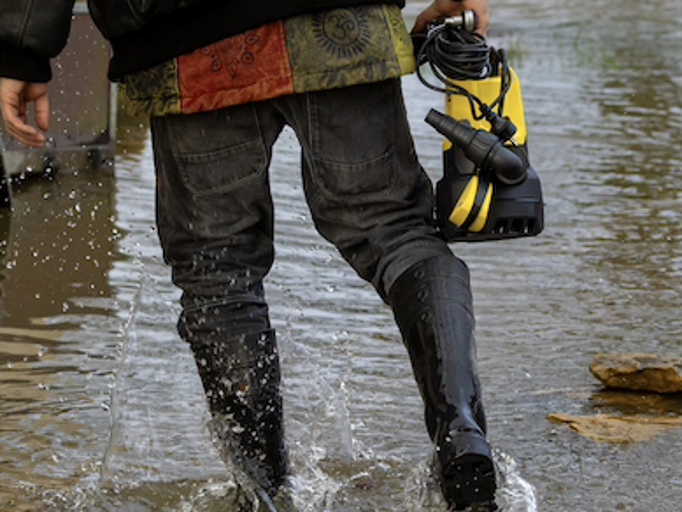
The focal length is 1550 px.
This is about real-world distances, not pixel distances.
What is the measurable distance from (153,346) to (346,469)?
1.08 meters

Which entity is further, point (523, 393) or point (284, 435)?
point (523, 393)

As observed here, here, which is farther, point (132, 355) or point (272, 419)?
point (132, 355)

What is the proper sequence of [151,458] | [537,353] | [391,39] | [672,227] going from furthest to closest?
[672,227]
[537,353]
[151,458]
[391,39]

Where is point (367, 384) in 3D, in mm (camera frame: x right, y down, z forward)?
(70, 336, 4065)

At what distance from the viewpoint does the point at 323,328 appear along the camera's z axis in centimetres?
452

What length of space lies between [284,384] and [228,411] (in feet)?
2.90

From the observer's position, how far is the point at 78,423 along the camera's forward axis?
12.5ft

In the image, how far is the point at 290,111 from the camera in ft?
9.68

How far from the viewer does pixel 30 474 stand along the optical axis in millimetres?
3494

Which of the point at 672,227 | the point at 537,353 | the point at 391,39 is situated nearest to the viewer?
the point at 391,39

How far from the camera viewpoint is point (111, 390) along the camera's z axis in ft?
13.3

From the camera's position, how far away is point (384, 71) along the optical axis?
9.49 ft

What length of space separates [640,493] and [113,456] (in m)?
1.20

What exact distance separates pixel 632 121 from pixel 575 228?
2.01 metres

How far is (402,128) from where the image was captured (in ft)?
9.90

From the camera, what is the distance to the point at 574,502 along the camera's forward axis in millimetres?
3264

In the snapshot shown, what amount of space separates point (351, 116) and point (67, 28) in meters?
0.55

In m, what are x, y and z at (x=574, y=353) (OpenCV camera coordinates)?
(0.65, 0.27, 4.28)

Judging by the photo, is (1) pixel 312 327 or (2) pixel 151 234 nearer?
(1) pixel 312 327

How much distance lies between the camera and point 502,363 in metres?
4.21

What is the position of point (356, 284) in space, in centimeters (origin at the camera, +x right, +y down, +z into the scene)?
(5, 9, 501)

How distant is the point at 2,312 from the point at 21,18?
2104 mm
